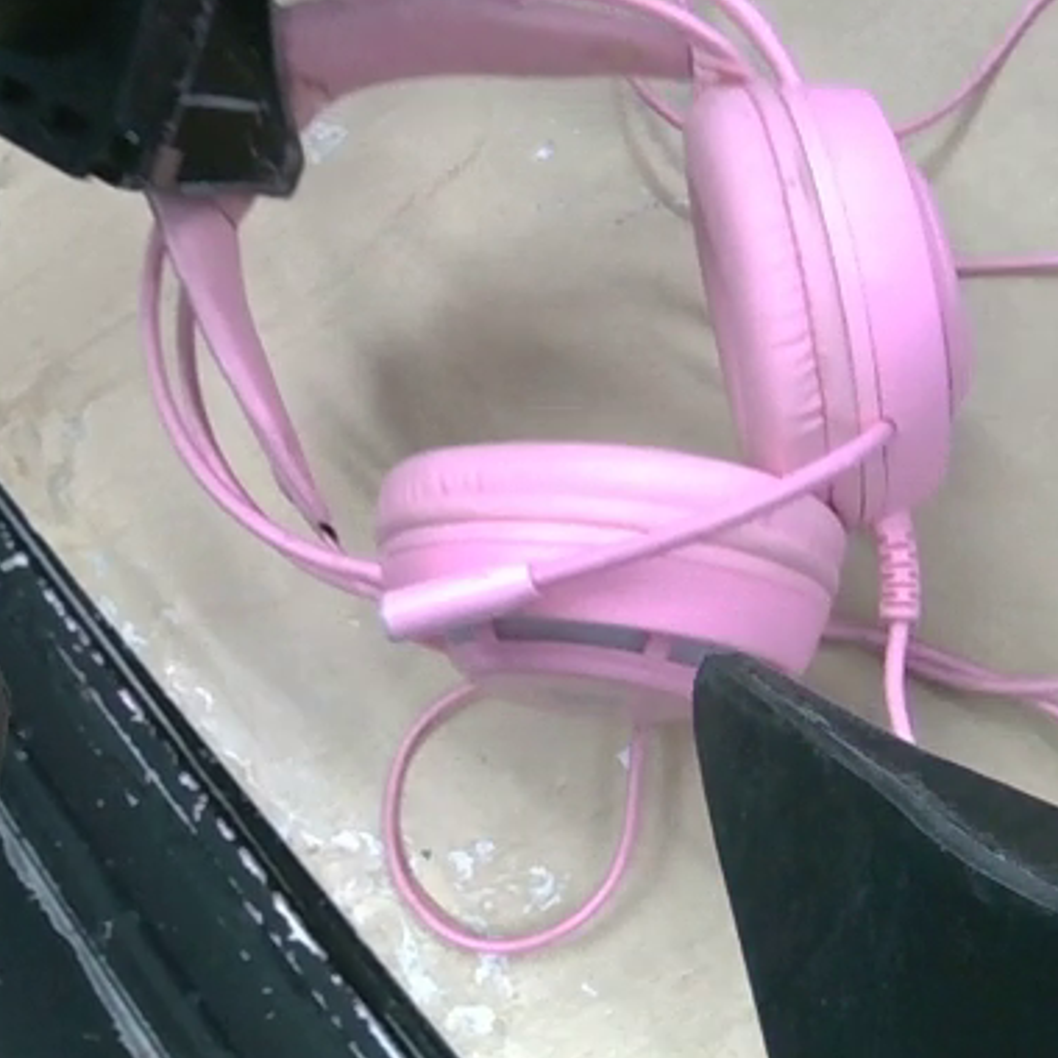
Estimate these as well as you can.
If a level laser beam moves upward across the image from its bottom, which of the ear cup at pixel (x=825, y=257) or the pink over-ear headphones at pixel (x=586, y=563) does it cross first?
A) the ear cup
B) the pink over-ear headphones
B) the pink over-ear headphones
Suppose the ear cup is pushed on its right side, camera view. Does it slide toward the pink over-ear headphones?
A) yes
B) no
A) yes
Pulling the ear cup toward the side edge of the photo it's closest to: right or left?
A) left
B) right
B) right
